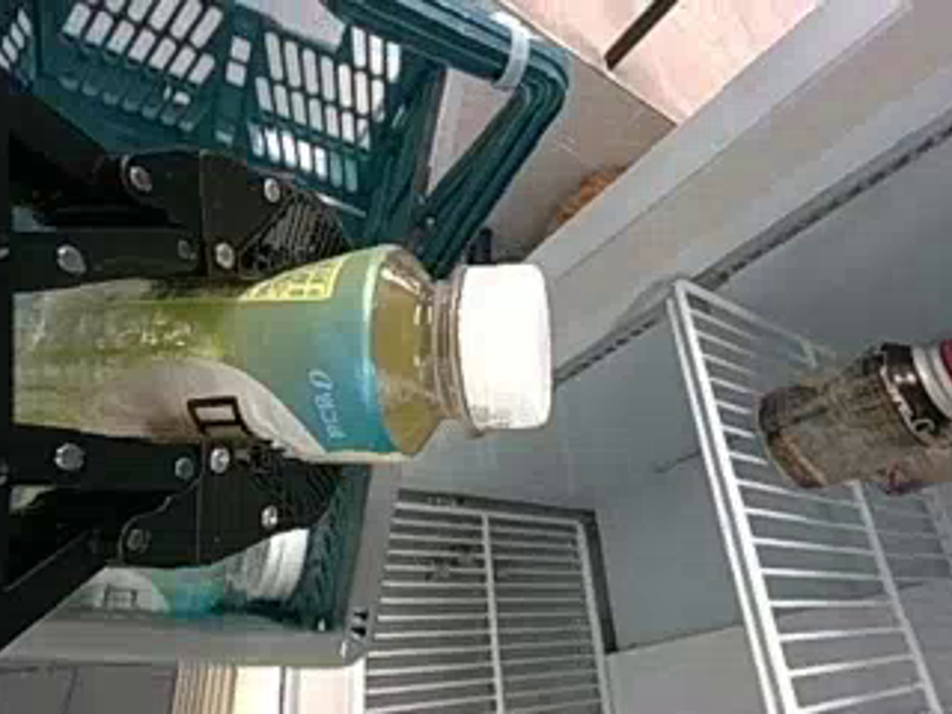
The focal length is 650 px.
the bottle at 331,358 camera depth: 5 in
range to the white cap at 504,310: 6 in
